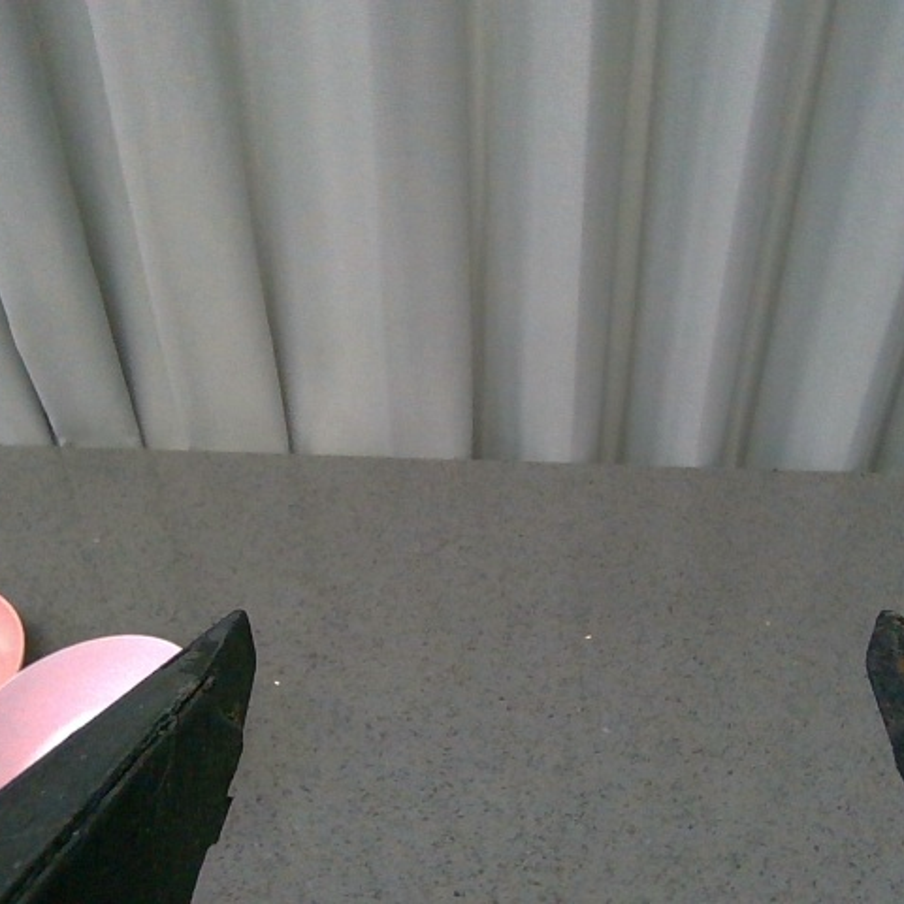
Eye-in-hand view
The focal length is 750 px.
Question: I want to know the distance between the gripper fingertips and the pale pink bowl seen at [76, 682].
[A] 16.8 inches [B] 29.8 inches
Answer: [A] 16.8 inches

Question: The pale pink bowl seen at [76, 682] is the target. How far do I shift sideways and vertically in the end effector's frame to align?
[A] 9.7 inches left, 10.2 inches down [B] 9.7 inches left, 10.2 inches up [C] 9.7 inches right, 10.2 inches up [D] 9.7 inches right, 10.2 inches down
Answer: [A] 9.7 inches left, 10.2 inches down

